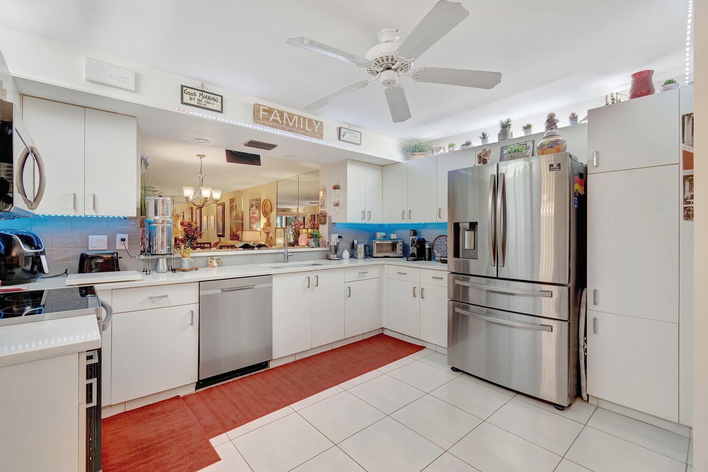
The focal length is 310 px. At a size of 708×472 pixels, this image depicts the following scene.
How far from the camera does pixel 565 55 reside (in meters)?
2.26

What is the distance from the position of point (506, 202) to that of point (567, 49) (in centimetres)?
112

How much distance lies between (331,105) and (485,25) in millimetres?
1532

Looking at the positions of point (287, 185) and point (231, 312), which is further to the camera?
point (287, 185)

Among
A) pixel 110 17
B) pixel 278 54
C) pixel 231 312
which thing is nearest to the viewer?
pixel 110 17

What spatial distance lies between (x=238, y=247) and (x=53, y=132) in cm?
198

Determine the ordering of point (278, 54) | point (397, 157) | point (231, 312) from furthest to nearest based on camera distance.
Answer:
point (397, 157) → point (231, 312) → point (278, 54)

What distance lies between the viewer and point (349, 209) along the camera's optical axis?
402cm

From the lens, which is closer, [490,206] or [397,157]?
[490,206]

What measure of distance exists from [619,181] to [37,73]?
3.78 m

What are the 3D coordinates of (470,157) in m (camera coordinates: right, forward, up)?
(1.29, 3.47, 0.88)

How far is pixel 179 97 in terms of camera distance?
2.41 meters

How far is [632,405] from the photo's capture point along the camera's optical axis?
2.08 m

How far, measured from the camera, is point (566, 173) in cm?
219

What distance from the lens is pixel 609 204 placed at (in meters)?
2.17

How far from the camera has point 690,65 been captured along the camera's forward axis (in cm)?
230

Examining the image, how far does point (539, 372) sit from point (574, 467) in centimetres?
71

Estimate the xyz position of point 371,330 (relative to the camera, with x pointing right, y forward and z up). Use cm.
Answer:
(21, 373, -112)

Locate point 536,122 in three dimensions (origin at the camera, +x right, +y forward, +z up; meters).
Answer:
(1.94, 3.32, 1.21)

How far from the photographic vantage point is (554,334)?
2.27 meters

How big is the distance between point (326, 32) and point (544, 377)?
112 inches

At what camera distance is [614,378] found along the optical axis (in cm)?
215
